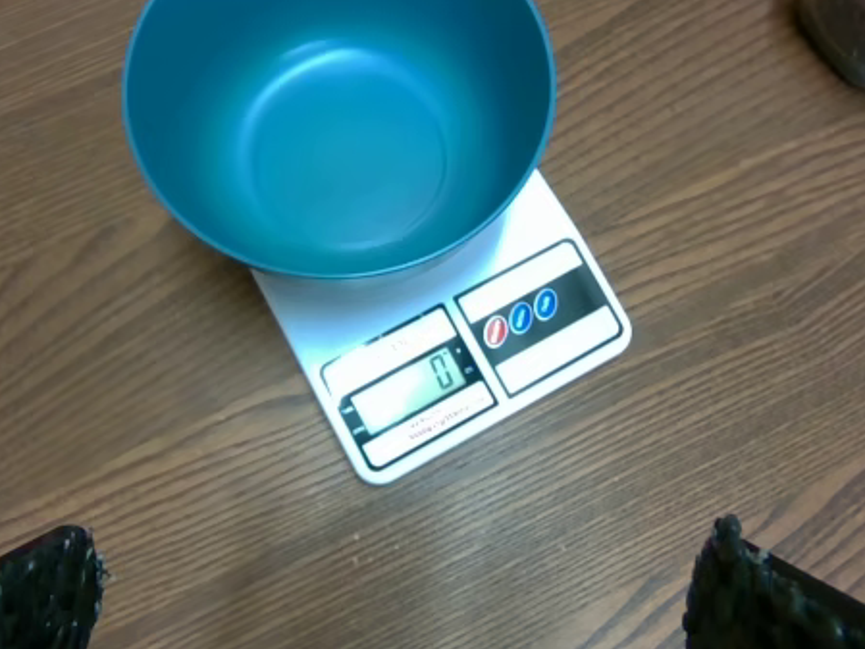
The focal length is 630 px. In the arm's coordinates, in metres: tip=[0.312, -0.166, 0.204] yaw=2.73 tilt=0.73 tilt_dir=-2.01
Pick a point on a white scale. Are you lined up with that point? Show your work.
White scale: pixel (557, 311)
Where the gripper would land if it went straight down: (393, 533)
Offset right in the image ≈ 0.079 m
Offset up in the image ≈ 0.106 m
Image right, in the arm's axes = (cos(yaw), sin(yaw)) = (cos(2.73), sin(2.73)) = (-0.916, 0.400)
Image up, in the arm's axes = (-sin(yaw), cos(yaw)) = (-0.400, -0.916)
Move = offset right * image right + offset up * image up = 0.079 * (-0.916, 0.400) + 0.106 * (-0.400, -0.916) = (-0.115, -0.065) m
Target = tip + move = (0.312, -0.166) + (-0.115, -0.065) = (0.197, -0.231) m
Distance to move = sqrt((-0.115)^2 + (-0.065)^2) = 0.132 m
Lined up (within 0.02 m)? 0.132 >= 0.02, so no
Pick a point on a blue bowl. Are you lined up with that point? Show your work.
Blue bowl: pixel (336, 120)
Where the gripper would land if it went straight down: (393, 533)
Offset right in the image ≈ -0.030 m
Offset up in the image ≈ 0.194 m
Image right, in the arm's axes = (cos(yaw), sin(yaw)) = (cos(2.73), sin(2.73)) = (-0.916, 0.400)
Image up, in the arm's axes = (-sin(yaw), cos(yaw)) = (-0.400, -0.916)
Move = offset right * image right + offset up * image up = -0.030 * (-0.916, 0.400) + 0.194 * (-0.400, -0.916) = (-0.050, -0.190) m
Target = tip + move = (0.312, -0.166) + (-0.050, -0.190) = (0.262, -0.356) m
Distance to move = sqrt((-0.050)^2 + (-0.190)^2) = 0.196 m
Lined up (within 0.02 m)? 0.196 >= 0.02, so no
